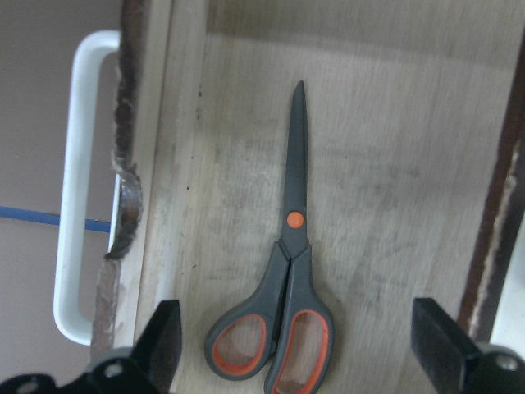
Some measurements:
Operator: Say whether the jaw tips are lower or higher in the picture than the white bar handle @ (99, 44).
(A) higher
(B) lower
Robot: B
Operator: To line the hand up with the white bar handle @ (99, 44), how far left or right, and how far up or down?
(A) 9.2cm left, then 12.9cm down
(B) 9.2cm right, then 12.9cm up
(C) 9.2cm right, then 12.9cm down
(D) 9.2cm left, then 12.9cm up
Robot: D
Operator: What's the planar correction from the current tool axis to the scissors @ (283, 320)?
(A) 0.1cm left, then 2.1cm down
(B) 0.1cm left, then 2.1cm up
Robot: A
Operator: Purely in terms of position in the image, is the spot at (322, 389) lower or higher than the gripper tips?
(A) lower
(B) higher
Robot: A
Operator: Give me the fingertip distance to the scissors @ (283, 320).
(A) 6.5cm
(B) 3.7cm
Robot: A
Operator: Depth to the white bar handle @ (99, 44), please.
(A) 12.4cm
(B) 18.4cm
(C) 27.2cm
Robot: B
